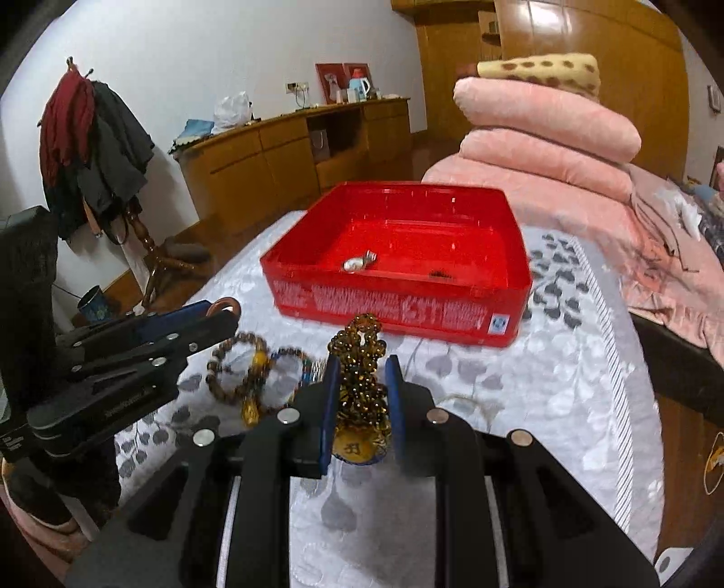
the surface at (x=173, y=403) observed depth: 0.213 m
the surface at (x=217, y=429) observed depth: 0.193 m
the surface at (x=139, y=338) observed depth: 0.137 m
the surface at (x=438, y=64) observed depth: 2.654 m
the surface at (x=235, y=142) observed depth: 1.271 m
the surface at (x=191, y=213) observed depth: 1.612 m
